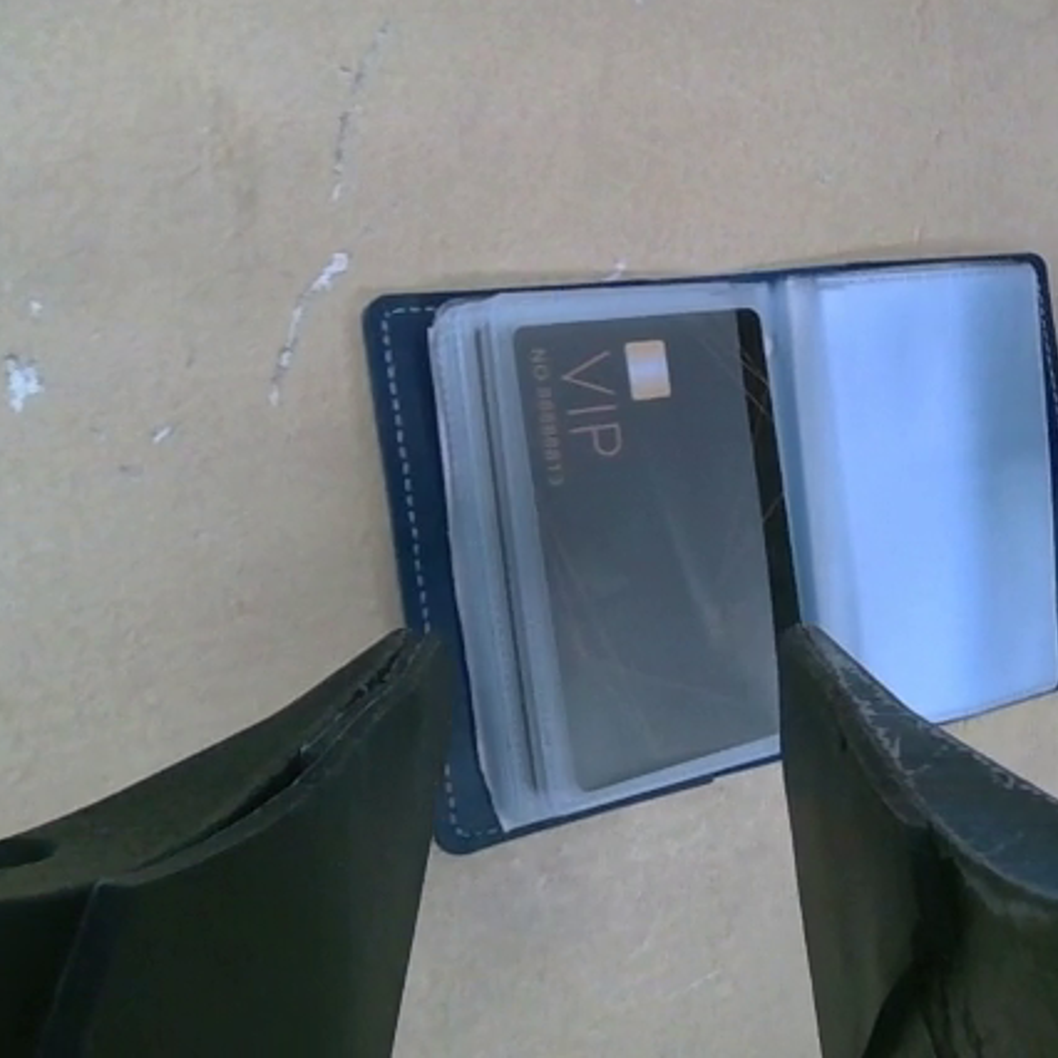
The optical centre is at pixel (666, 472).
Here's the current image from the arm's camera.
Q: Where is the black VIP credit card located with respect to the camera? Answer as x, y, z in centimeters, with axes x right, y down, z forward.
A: (0.1, 1.8, 20.4)
